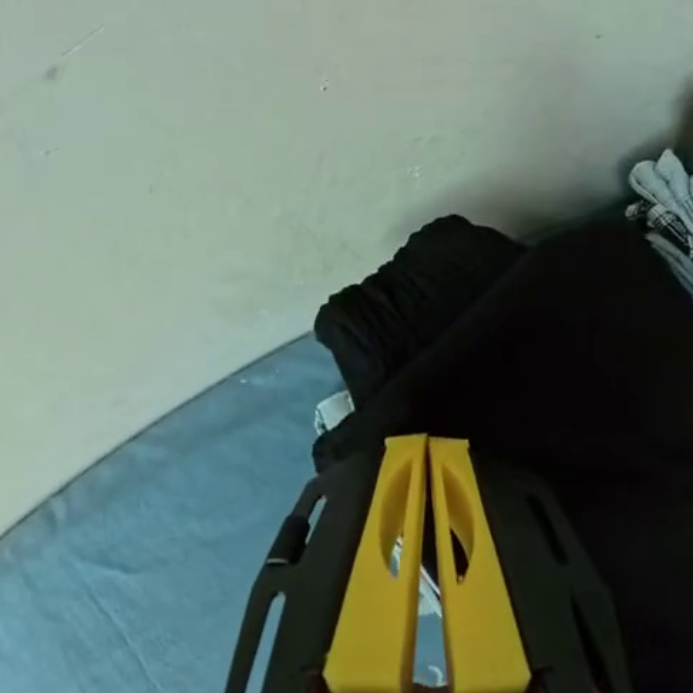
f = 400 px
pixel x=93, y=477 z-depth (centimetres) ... 44.4
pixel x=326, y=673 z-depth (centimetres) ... 5.3
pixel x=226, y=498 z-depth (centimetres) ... 44.2
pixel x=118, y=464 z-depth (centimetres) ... 45.4
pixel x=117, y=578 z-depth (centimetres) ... 38.9
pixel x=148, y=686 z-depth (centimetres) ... 32.8
